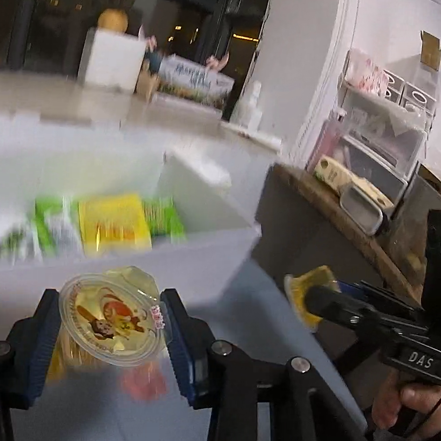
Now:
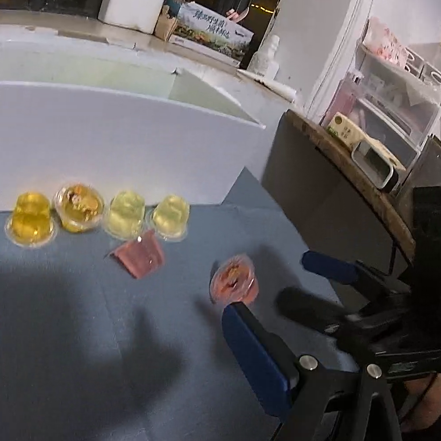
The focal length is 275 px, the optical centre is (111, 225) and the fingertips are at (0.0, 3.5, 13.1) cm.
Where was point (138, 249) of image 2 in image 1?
[142, 376]
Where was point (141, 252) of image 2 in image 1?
[145, 378]
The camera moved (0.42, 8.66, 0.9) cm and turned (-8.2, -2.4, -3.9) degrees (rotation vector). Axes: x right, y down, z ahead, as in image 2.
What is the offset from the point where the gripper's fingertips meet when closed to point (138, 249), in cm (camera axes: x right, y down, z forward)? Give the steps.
In image 1: (142, 376)
Lens distortion: too large to triangulate
Depth ≈ 21.3 cm
Right of the camera = (x - centre x) · depth / focal length = (138 - 111) · 21.3 / 275 = 2.1 cm
Down from the camera = (y - centre y) · depth / focal length = (249 - 225) · 21.3 / 275 = 1.9 cm
Offset = (right, down, depth) - fingertips = (2.1, 1.9, 21.3) - (0.0, 3.5, 13.1) = (2.1, -1.6, 8.2) cm
Between the fingers? no
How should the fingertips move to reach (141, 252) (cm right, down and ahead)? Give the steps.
In image 1: (145, 378)
Lens distortion: too large to triangulate
Depth ≈ 21.3 cm
Right of the camera = (x - centre x) · depth / focal length = (141 - 111) · 21.3 / 275 = 2.3 cm
Down from the camera = (y - centre y) · depth / focal length = (252 - 225) · 21.3 / 275 = 2.1 cm
Offset = (right, down, depth) - fingertips = (2.3, 2.1, 21.3) - (0.0, 3.5, 13.1) = (2.3, -1.4, 8.2) cm
Between the fingers? no
